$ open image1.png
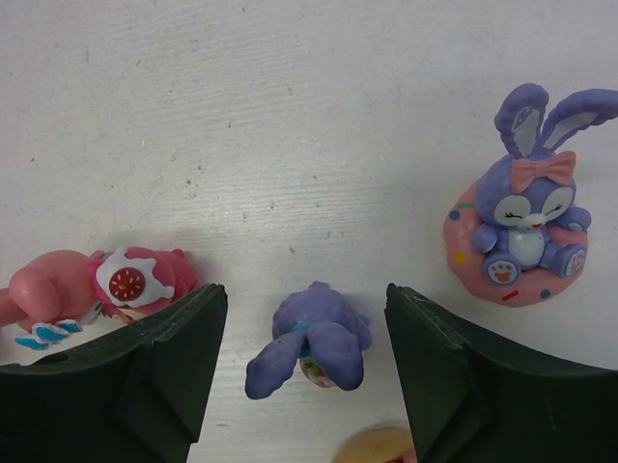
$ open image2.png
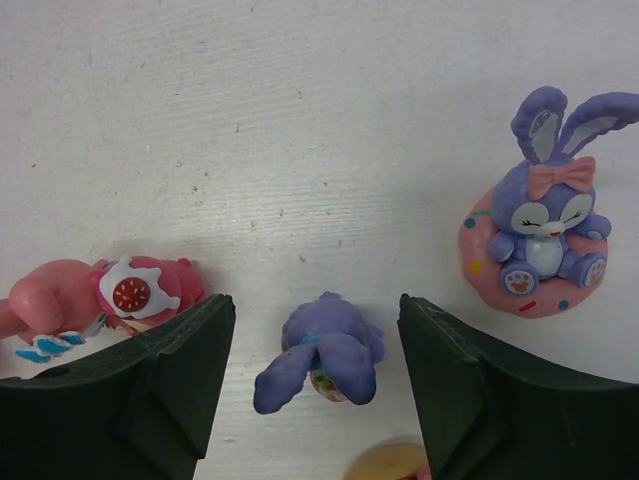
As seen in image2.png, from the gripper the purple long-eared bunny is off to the right.
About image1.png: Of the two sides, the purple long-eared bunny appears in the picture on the right.
